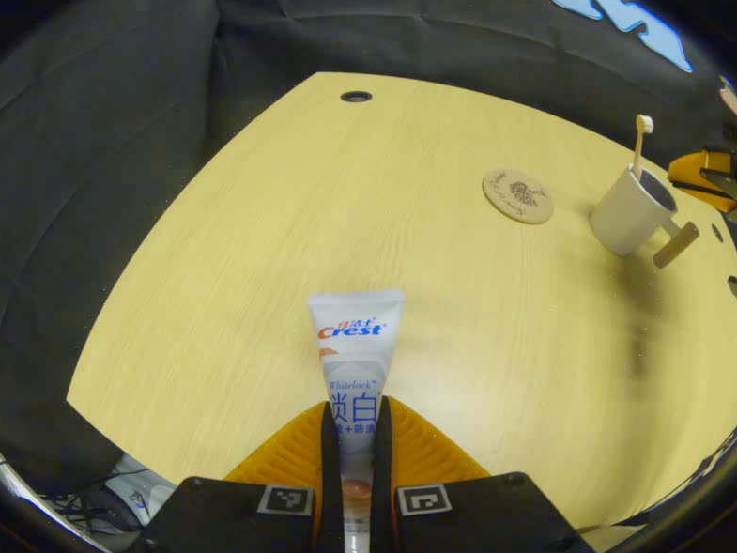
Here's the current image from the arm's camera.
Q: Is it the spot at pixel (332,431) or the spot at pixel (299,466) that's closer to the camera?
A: the spot at pixel (299,466)
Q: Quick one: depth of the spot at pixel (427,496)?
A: Maybe 5.8 cm.
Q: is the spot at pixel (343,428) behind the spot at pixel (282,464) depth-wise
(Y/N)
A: Y
